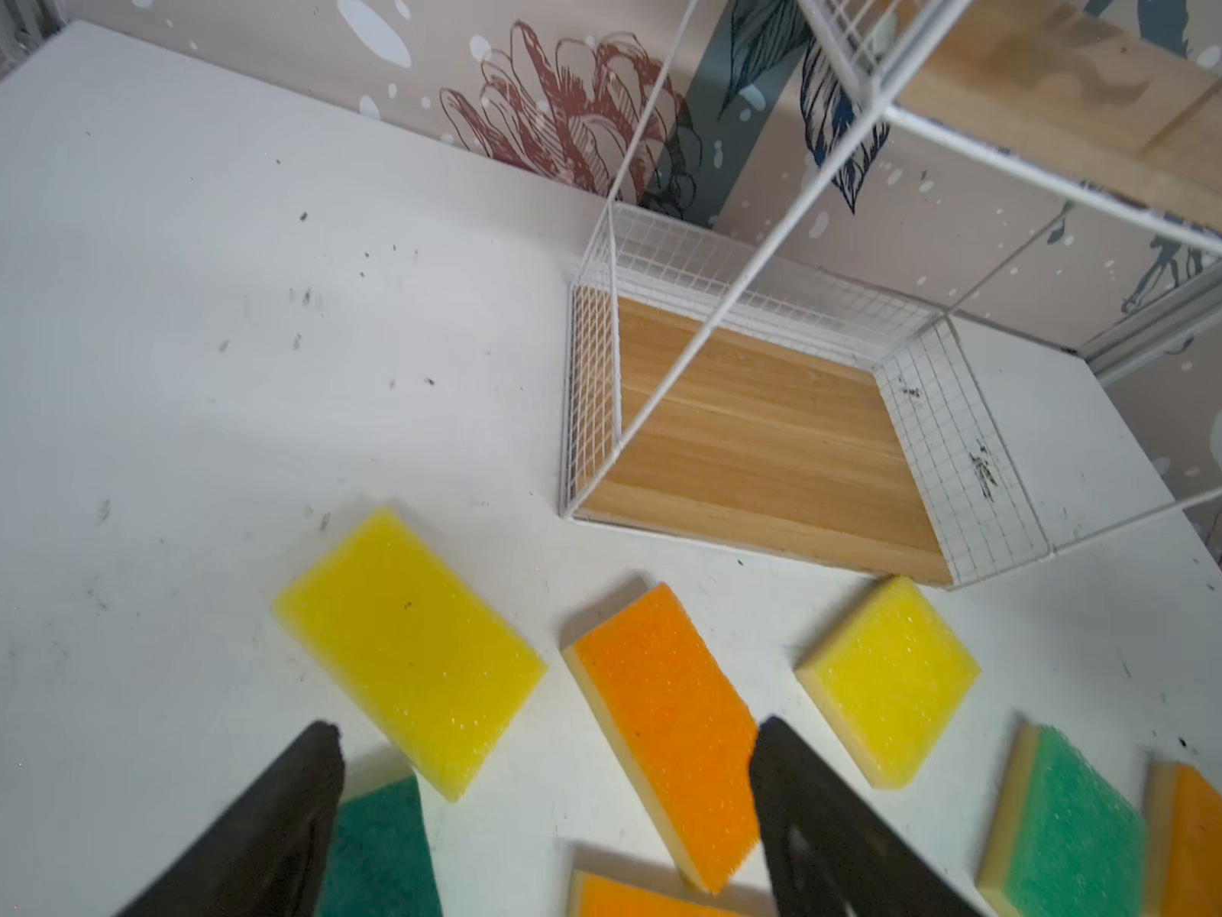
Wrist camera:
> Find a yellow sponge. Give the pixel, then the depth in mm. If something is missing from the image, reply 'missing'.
<407, 646>, 238 millimeters
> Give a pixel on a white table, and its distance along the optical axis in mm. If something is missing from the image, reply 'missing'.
<130, 398>, 278 millimeters
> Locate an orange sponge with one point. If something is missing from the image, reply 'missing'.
<670, 730>
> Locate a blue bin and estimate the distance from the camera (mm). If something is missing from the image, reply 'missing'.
missing
